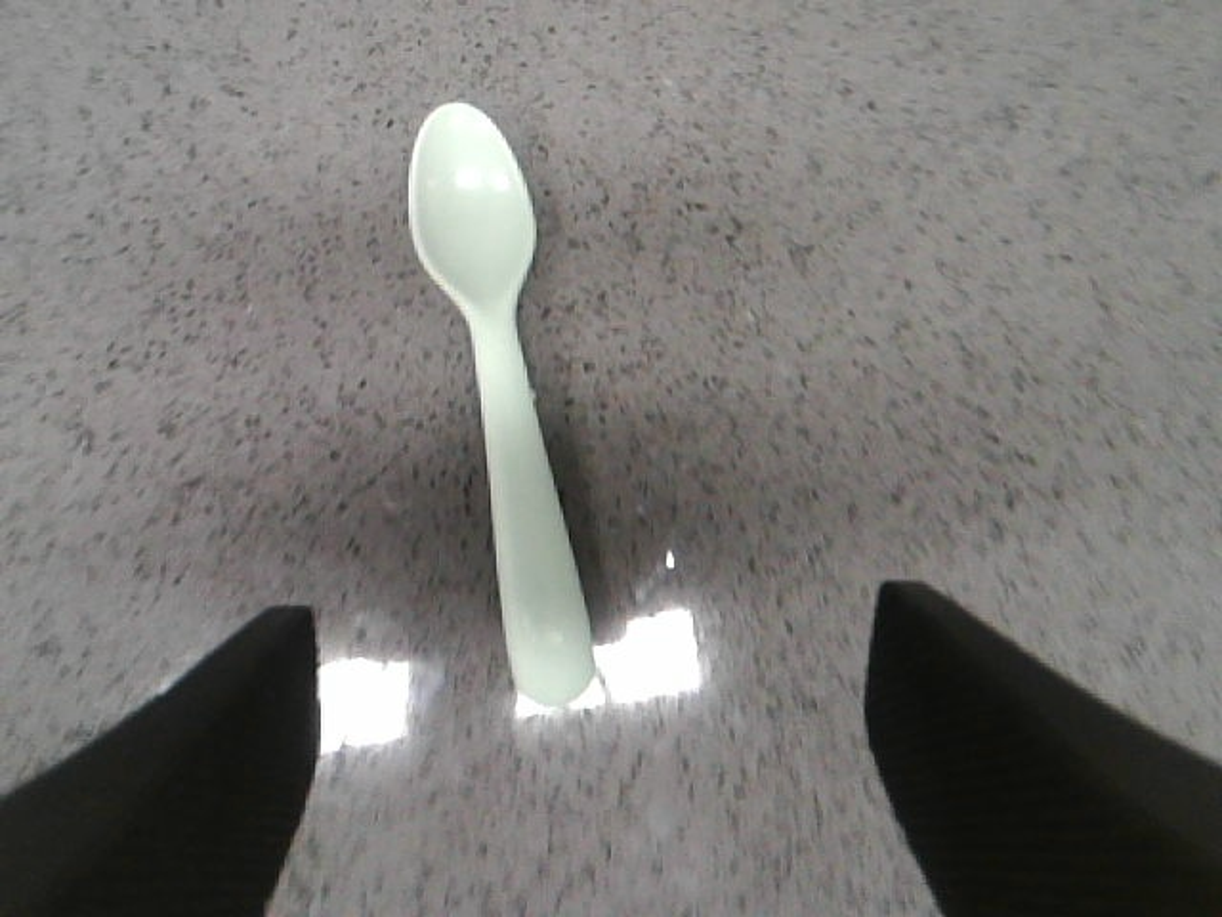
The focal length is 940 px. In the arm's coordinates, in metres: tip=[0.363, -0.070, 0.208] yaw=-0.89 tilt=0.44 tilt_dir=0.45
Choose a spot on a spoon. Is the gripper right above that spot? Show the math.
Spoon: pixel (468, 199)
Where the gripper would land: (531, 559)
Offset right in the picture ≈ -0.017 m
Offset up in the picture ≈ 0.093 m
Picture right, in the arm's axes = (cos(yaw), sin(yaw)) = (cos(-0.89), sin(-0.89)) = (0.629, -0.777)
Picture up, in the arm's axes = (-sin(yaw), cos(yaw)) = (0.777, 0.629)
Move = offset right × picture right + offset up × picture up = -0.017 × (0.629, -0.777) + 0.093 × (0.777, 0.629) = (0.062, 0.072) m
Goal = tip + move = (0.363, -0.070) + (0.062, 0.072) = (0.425, 0.002) m
Distance to move = √(0.062² + 0.072²) = 0.095 m
Lined up (within 0.02 m)? 0.095 ≥ 0.02, so no
